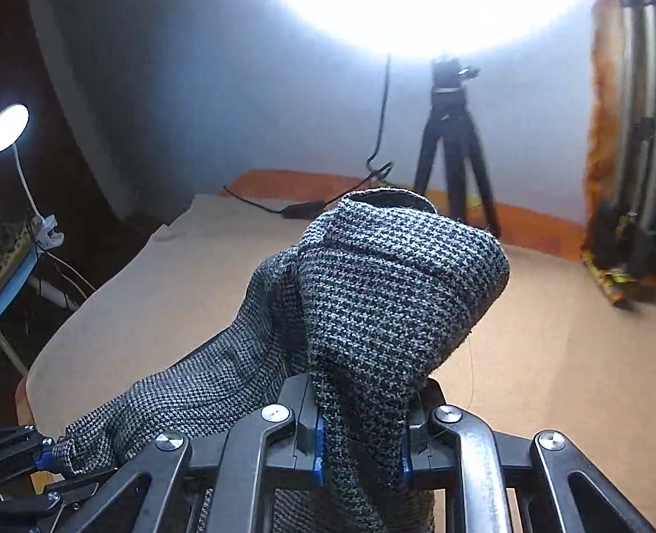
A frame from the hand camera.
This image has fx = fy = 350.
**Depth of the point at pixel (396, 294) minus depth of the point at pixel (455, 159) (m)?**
Looks like -0.175 m.

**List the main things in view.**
Patterned cloth, gripper jaws, tripod, bright lights, cables, tan surface

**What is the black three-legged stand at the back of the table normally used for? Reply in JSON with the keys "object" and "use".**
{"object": "tripod", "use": "holding a light or camera steady"}

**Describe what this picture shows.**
Black gripper jaws hold a bunched-up black and white patterned cloth over a tan surface, with a bright light and a black tripod behind it.

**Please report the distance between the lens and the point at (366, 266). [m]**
Its depth is about 0.100 m.

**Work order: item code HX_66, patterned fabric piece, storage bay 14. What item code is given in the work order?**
HX_66

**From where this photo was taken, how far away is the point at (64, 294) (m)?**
Its depth is about 0.742 m.

